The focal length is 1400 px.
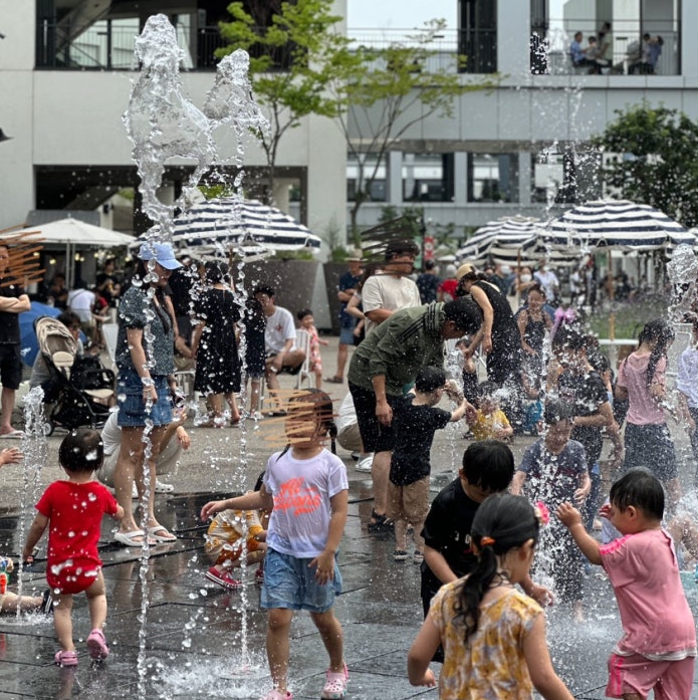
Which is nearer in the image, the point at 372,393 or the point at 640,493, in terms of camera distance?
the point at 640,493

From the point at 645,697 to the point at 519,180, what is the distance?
67293 mm

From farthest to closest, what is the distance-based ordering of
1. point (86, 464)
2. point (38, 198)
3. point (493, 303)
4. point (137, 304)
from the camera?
point (38, 198) → point (493, 303) → point (137, 304) → point (86, 464)

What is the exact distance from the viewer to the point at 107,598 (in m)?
7.25

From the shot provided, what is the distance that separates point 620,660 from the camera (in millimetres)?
4764

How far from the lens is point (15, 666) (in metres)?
6.01

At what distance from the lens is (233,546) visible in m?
7.42

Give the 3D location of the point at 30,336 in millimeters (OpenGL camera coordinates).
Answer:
(-3871, 159, -17028)

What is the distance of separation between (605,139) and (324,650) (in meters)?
29.5

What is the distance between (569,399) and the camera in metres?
8.54

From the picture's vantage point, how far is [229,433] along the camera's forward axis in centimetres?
1420

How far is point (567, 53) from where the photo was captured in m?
36.7

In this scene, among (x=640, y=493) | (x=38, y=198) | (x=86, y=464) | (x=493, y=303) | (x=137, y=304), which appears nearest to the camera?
(x=640, y=493)

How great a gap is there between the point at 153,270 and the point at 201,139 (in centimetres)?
1437

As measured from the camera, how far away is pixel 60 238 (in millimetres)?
23449

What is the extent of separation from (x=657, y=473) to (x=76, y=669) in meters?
4.44

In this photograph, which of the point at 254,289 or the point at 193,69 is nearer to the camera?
the point at 254,289

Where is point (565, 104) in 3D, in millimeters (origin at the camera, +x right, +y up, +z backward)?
(5507, 6221, -35635)

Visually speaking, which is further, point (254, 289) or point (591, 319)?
point (591, 319)

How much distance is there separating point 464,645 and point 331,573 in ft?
5.61

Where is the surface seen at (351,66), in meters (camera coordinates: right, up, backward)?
(0.04, 6.09, -30.19)

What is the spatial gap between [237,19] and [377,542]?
74.9 feet

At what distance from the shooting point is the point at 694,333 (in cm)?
996
